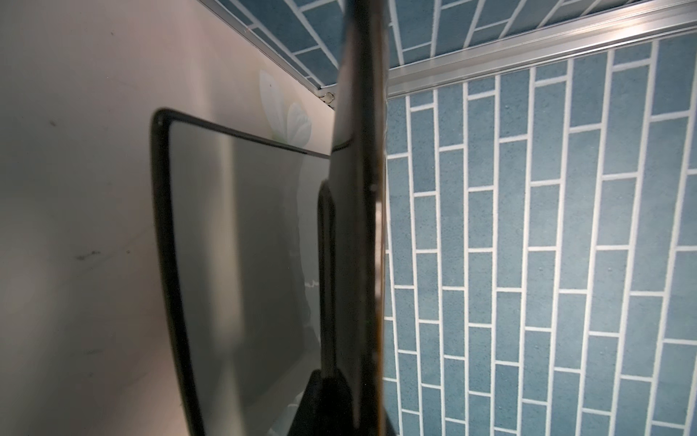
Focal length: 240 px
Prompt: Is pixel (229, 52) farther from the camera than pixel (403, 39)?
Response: nope

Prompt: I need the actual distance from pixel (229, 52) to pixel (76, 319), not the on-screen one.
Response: 14.6cm

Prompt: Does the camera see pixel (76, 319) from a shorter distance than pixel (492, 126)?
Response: yep

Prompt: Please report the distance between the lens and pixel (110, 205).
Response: 8.8cm

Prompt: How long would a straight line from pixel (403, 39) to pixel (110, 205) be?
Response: 33.5cm

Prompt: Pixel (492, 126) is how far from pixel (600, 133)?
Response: 13.0cm

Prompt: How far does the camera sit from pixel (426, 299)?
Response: 44.0cm

